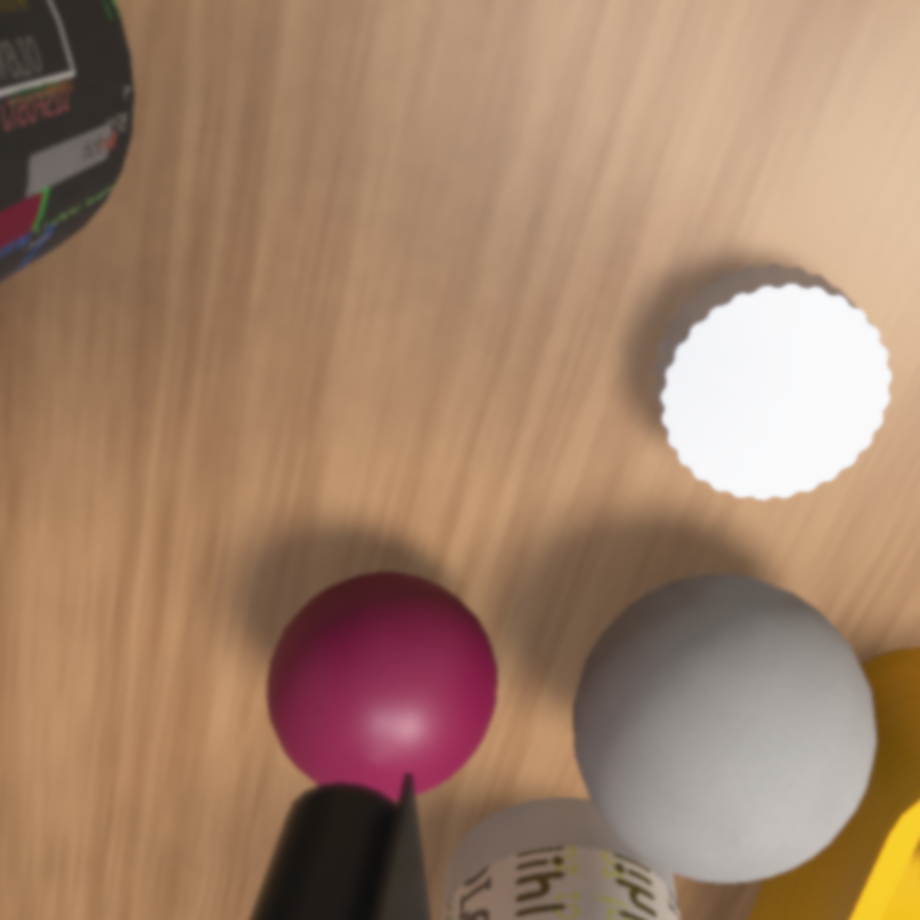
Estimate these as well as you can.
- Determine the vertical component, in the gripper camera image, of the cap @ column 770, row 380's offset from the gripper's pointing line. Report lengths in inches.
- up: 0.6 inches
- What lateral offset separates the ball @ column 382, row 683 from the gripper's fingertips? Report lengths in inches.
- left: 2.2 inches
- Point column 456, row 185 is on the left or the right of the end effector?
- left
- Forward distance along the tool axis, fingertips to the ball @ column 382, row 683? Report lengths in inches.
- 2.5 inches
- Which is the shorter reach from the fingertips, the ball @ column 724, row 728 or point column 410, row 531?
- the ball @ column 724, row 728
- What distance is the cap @ column 770, row 380 from the camera at? Report lengths in inches.
- 6.7 inches
- Moving forward 8 inches along where it's aimed, does the hand stay short of point column 456, row 185? (Y/N)
- N
